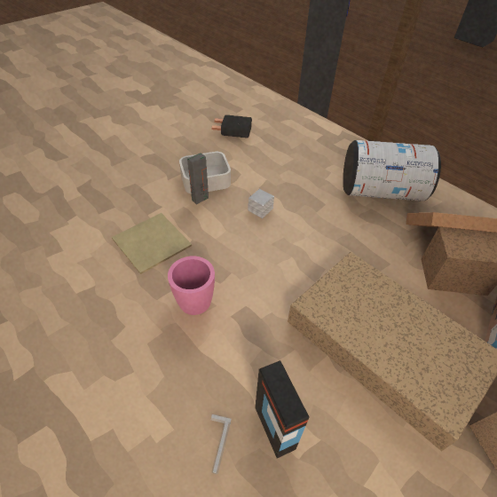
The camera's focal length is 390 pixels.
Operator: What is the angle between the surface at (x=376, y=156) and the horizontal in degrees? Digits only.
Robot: 27
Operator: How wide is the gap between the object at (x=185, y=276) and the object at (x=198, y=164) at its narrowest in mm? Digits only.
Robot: 133
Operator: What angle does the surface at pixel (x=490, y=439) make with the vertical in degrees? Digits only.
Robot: 32
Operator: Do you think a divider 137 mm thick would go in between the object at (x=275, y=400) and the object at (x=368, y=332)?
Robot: No
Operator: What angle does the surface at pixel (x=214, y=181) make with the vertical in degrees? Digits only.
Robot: 1
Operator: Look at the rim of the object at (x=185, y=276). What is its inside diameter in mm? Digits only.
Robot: 38
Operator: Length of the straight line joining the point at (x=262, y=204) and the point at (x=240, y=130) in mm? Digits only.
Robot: 186
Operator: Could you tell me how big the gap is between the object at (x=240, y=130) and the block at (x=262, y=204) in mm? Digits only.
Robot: 150
